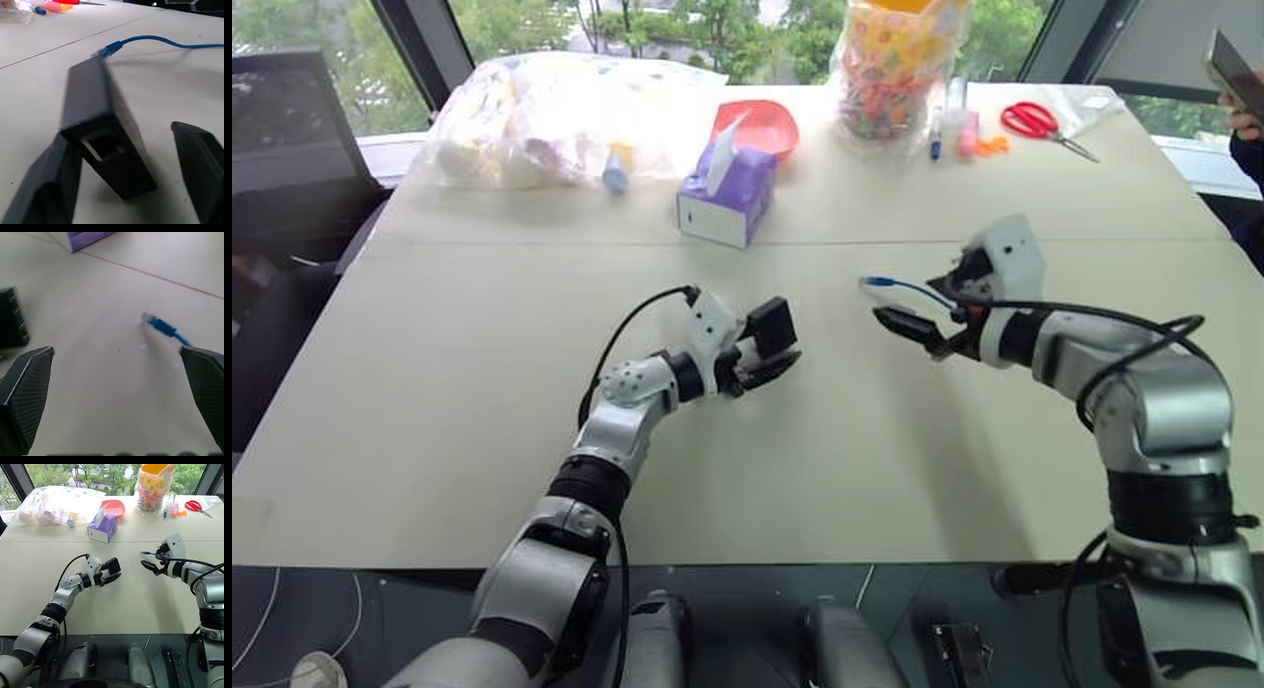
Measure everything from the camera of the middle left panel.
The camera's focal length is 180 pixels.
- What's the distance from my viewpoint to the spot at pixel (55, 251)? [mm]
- 281 mm
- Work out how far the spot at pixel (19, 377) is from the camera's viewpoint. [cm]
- 6.3 cm
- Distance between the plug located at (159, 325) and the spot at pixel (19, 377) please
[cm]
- 14.0 cm
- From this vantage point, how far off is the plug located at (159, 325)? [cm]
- 17.6 cm
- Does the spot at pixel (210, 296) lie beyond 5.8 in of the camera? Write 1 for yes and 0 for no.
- 1
